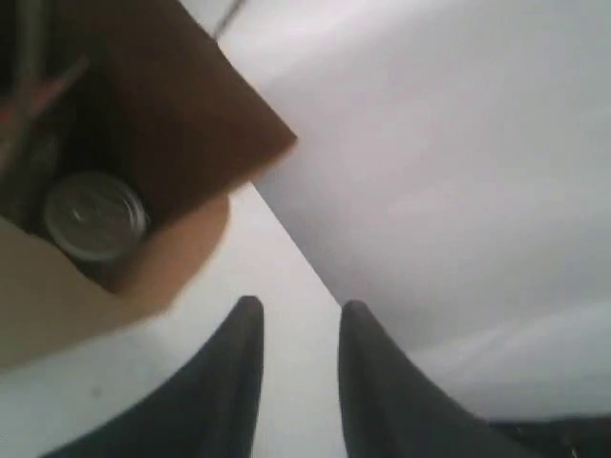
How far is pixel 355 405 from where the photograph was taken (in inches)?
3.79

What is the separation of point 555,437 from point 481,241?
322 mm

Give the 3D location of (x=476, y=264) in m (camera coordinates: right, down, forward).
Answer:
(0.225, 0.073, 0.617)

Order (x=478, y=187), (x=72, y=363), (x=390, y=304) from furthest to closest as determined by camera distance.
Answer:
(x=390, y=304), (x=478, y=187), (x=72, y=363)

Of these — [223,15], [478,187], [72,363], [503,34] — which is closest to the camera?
[72,363]

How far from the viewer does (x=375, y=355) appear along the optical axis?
90 mm

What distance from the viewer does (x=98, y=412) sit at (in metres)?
0.393

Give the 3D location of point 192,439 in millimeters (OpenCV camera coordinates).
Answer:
(-14, 29, 61)

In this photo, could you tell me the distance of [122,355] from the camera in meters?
0.423

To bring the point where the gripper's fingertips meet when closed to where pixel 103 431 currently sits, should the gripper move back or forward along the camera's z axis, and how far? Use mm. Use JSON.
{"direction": "back", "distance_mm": 58}

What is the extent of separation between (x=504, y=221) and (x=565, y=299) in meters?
0.124

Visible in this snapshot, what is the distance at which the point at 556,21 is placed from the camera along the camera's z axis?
1.513 feet

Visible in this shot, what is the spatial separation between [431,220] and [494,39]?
0.231 m

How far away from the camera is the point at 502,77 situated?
504 millimetres

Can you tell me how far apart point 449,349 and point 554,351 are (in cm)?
13.9

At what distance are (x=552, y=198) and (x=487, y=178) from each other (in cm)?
7.2

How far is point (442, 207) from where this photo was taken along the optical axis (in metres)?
0.601

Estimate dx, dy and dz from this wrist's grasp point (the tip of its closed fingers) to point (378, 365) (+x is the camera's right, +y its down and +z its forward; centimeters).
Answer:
(1.4, -0.3, -3.4)

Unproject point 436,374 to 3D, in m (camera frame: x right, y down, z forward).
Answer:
(0.204, 0.256, 0.732)

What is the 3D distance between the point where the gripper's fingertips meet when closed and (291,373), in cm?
46.5

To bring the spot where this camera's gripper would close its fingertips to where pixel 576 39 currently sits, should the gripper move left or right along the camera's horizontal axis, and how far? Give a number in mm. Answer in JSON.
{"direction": "right", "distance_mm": 264}

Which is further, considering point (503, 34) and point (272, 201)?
point (272, 201)

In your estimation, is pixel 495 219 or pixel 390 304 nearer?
pixel 495 219

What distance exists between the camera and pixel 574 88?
0.478 metres

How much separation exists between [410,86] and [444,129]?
65 millimetres

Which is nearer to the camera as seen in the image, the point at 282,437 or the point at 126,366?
the point at 126,366

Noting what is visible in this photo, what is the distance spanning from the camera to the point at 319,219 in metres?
0.701
